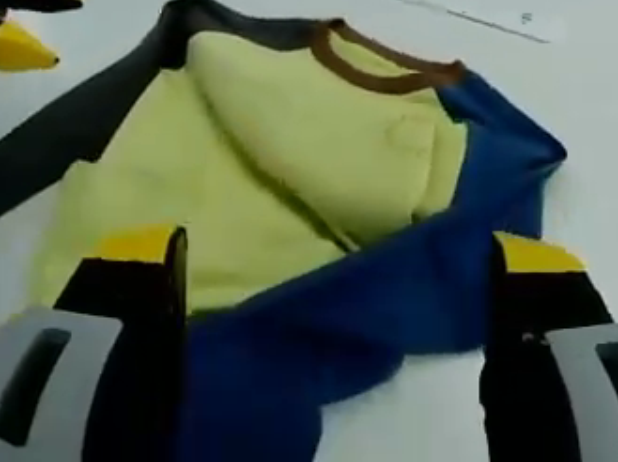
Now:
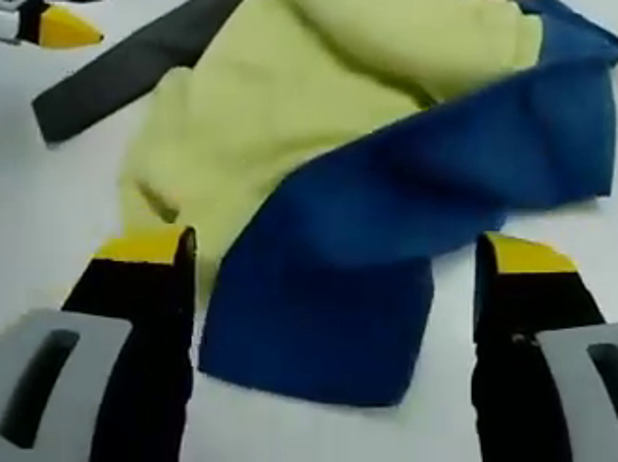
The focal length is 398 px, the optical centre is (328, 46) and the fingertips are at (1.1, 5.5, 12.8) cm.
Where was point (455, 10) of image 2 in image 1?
[367, 124]
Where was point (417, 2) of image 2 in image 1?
[328, 109]
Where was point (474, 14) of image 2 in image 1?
[387, 132]
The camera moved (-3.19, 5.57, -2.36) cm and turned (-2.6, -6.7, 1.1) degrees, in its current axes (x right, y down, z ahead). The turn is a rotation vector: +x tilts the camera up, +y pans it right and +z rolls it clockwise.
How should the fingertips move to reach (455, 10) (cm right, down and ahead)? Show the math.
Same point in image 1: (367, 124)
Lens distortion: small
Corrected for the turn = (367, 124) rotated by (2.6, 6.7, -1.1) degrees = (416, 105)
Parallax in y = 105 - 10 = 95 px
Pixels from centre = 105 - 46 = 59 px
Depth = (focal length * move down - pixels from centre * move ahead) / parallax = (398 * 5.57 - 59 * (-2.36)) / 95 = (2216.86 - (-139.24)) / 95 = 2356.1 / 95 = 24.8 cm
Right of the camera: about 8.2 cm
Down from the camera: about -2.3 cm
Offset = (right, down, depth) - fingertips = (8.2, -2.3, 24.8) - (1.1, 5.5, 12.8) = (7.1, -7.8, 12.0) cm
Between the fingers? no
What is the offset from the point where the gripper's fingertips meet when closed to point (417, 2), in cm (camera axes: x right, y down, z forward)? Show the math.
Same point in image 1: (328, 109)
Lens distortion: small
Corrected for the turn = (328, 109) rotated by (2.6, 6.7, -1.1) degrees = (376, 91)
Parallax in y = 91 - 2 = 89 px
Pixels from centre = 91 - 46 = 45 px
Depth = (focal length * move down - pixels from centre * move ahead) / parallax = (398 * 5.57 - 45 * (-2.36)) / 89 = (2216.86 - (-106.2)) / 89 = 2323.06 / 89 = 26.1 cm
Right of the camera = (x - centre x) * depth / focal length = (417 - 328) * 26.1 / 398 = 5.8 cm
Down from the camera = (y - centre y) * depth / focal length = (2 - 46) * 26.1 / 398 = -2.9 cm
Offset = (right, down, depth) - fingertips = (5.8, -2.9, 26.1) - (1.1, 5.5, 12.8) = (4.7, -8.4, 13.3) cm
Between the fingers? no
